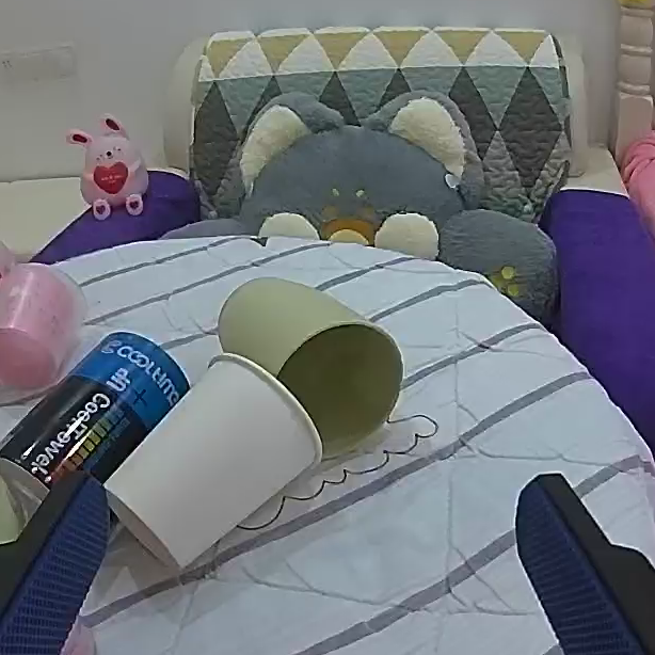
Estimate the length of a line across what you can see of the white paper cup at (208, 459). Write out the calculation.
Physical span ≈ 6.0 cm
Endpoints: (164, 416), (258, 509)
Apparent span = √((258 − 164)² + (509 − 416)²) = 132 px
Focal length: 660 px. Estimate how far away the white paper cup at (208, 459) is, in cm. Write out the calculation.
Distance from the camera = focal length × physical span / apparent span = 660 × 6.0 / 132 = 30.0 cm
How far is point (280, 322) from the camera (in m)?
0.333
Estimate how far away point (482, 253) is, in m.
0.881
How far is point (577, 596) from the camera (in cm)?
8.4
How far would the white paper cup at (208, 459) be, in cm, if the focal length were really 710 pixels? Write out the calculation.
Distance from the camera = focal length × physical span / apparent span = 710 × 6.0 / 132 = 32.3 cm
